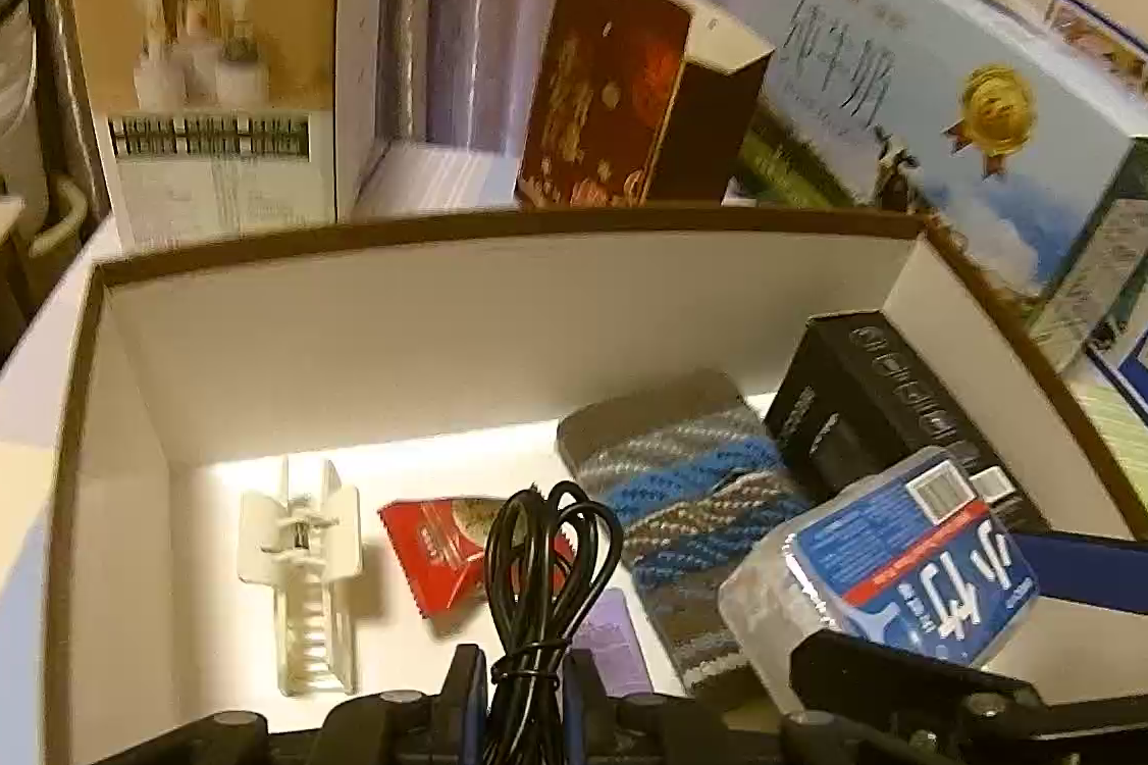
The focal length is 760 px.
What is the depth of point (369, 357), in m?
0.266
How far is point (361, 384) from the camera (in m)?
0.276
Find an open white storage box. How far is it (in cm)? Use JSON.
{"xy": [507, 312], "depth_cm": 26.9}
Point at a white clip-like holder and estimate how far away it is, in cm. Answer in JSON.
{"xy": [303, 546], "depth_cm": 24.0}
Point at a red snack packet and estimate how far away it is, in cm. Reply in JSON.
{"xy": [448, 552], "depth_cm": 26.3}
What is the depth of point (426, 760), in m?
0.095
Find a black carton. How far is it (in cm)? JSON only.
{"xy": [875, 413], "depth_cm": 27.0}
